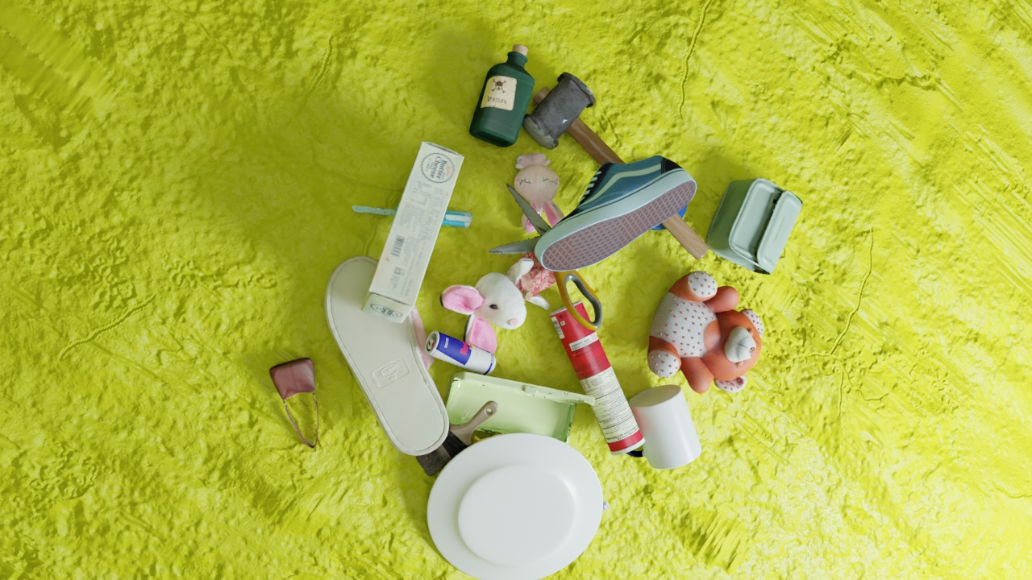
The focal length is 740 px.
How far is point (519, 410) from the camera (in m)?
0.98
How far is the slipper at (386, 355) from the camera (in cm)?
97.0
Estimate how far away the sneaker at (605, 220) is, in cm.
97.2
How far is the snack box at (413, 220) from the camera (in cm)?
92.2
